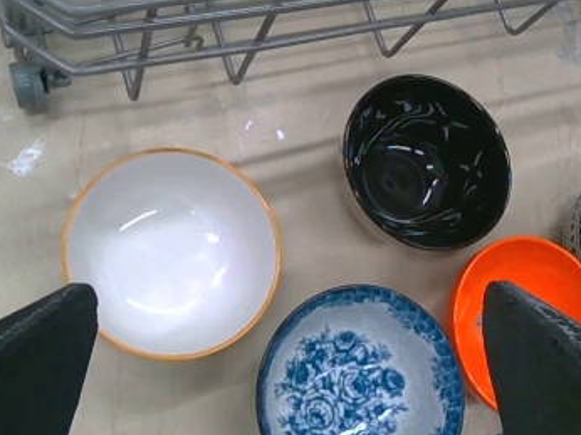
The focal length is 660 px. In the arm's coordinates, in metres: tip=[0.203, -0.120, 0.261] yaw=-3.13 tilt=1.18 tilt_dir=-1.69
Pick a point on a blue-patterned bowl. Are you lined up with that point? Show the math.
Blue-patterned bowl: pixel (358, 383)
Spot straight below the gripper: (181, 358)
Offset right in the picture ≈ 0.111 m
Offset up in the picture ≈ -0.009 m
Picture right, in the arm's axes = (cos(yaw), sin(yaw)) = (cos(-3.13), sin(-3.13)) = (-1.000, -0.012)
Picture up, in the arm's axes = (-sin(yaw), cos(yaw)) = (0.012, -1.000)
Move = offset right × picture right + offset up × picture up = 0.111 × (-1.000, -0.012) + (-0.009) × (0.012, -1.000) = (-0.111, 0.008) m
Target = tip + move = (0.203, -0.120) + (-0.111, 0.008) = (0.092, -0.112) m
Length of the move = √((-0.111)² + 0.008²) = 0.111 m
Lined up (within 0.02 m)? 0.111 ≥ 0.02, so no
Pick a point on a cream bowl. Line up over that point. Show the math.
Cream bowl: pixel (172, 235)
Spot straight below the gripper: (181, 358)
Offset right in the picture ≈ -0.007 m
Offset up in the picture ≈ 0.070 m
Picture right, in the arm's axes = (cos(yaw), sin(yaw)) = (cos(-3.13), sin(-3.13)) = (-1.000, -0.012)
Picture up, in the arm's axes = (-sin(yaw), cos(yaw)) = (0.012, -1.000)
Move = offset right × picture right + offset up × picture up = -0.007 × (-1.000, -0.012) + 0.070 × (0.012, -1.000) = (0.008, -0.070) m
Target = tip + move = (0.203, -0.120) + (0.008, -0.070) = (0.211, -0.190) m
Length of the move = √(0.008² + (-0.070)²) = 0.070 m
Lined up to begin with (within 0.02 m)? 0.070 ≥ 0.02, so no
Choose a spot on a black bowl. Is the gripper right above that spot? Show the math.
Black bowl: pixel (425, 157)
Spot straight below the gripper: (181, 358)
Offset right in the picture ≈ 0.157 m
Offset up in the picture ≈ 0.138 m
Picture right, in the arm's axes = (cos(yaw), sin(yaw)) = (cos(-3.13), sin(-3.13)) = (-1.000, -0.012)
Picture up, in the arm's axes = (-sin(yaw), cos(yaw)) = (0.012, -1.000)
Move = offset right × picture right + offset up × picture up = 0.157 × (-1.000, -0.012) + 0.138 × (0.012, -1.000) = (-0.155, -0.140) m
Target = tip + move = (0.203, -0.120) + (-0.155, -0.140) = (0.048, -0.260) m
Length of the move = √((-0.155)² + (-0.140)²) = 0.209 m
Lined up (within 0.02 m)? 0.209 ≥ 0.02, so no
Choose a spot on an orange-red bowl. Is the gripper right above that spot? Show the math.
Orange-red bowl: pixel (534, 264)
Spot straight below the gripper: (181, 358)
Offset right in the picture ≈ 0.222 m
Offset up in the picture ≈ 0.065 m
Picture right, in the arm's axes = (cos(yaw), sin(yaw)) = (cos(-3.13), sin(-3.13)) = (-1.000, -0.012)
Picture up, in the arm's axes = (-sin(yaw), cos(yaw)) = (0.012, -1.000)
Move = offset right × picture right + offset up × picture up = 0.222 × (-1.000, -0.012) + 0.065 × (0.012, -1.000) = (-0.221, -0.068) m
Target = tip + move = (0.203, -0.120) + (-0.221, -0.068) = (-0.018, -0.188) m
Length of the move = √((-0.221)² + (-0.068)²) = 0.231 m
Lined up (within 0.02 m)? 0.231 ≥ 0.02, so no
